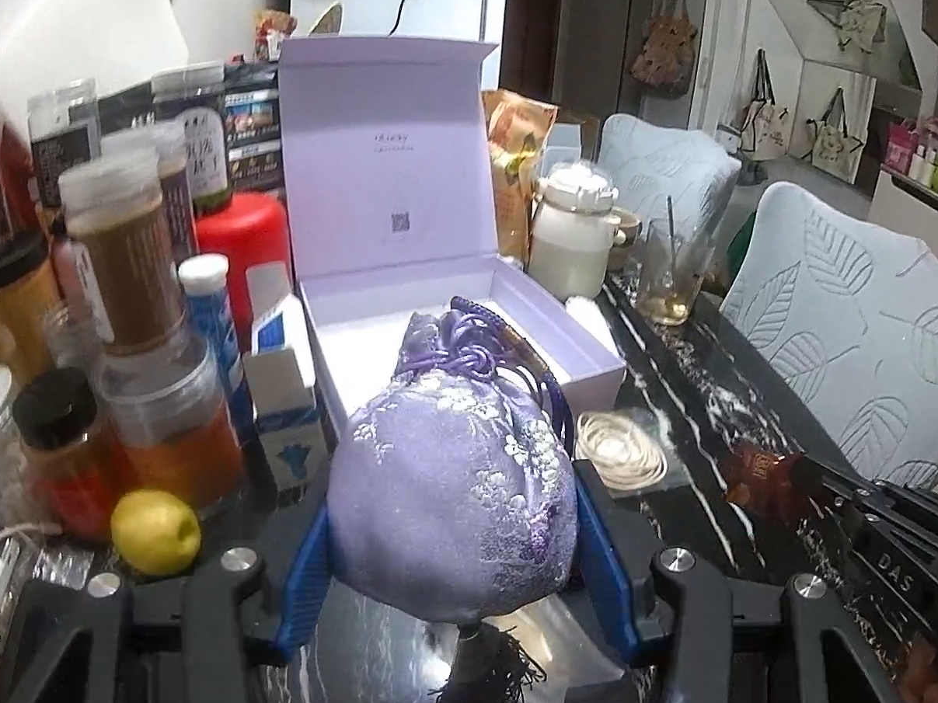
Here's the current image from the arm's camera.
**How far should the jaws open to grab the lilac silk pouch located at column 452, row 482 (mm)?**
52 mm

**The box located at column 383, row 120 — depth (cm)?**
44.8 cm

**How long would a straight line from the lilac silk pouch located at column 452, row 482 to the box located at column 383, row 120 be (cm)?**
44.5 cm

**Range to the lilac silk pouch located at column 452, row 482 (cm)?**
9.0 cm

